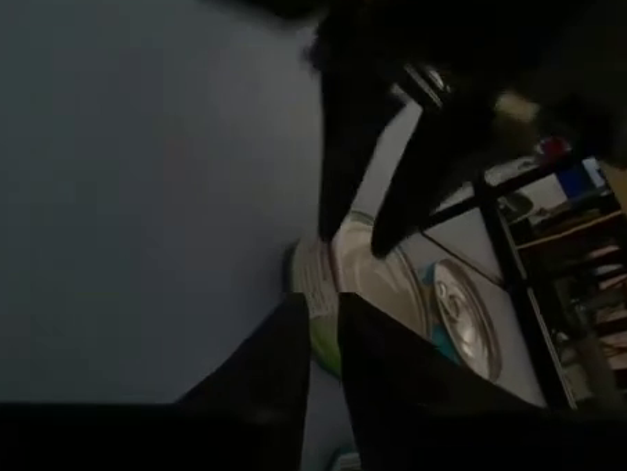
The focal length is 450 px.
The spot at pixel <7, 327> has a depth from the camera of 121 mm.
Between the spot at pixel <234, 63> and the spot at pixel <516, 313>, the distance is 409 mm.
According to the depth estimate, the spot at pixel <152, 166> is 190 mm from the camera.
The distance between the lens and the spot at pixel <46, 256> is 138 mm.
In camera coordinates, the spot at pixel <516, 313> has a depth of 514 mm.
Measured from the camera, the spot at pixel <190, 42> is 251 mm away.
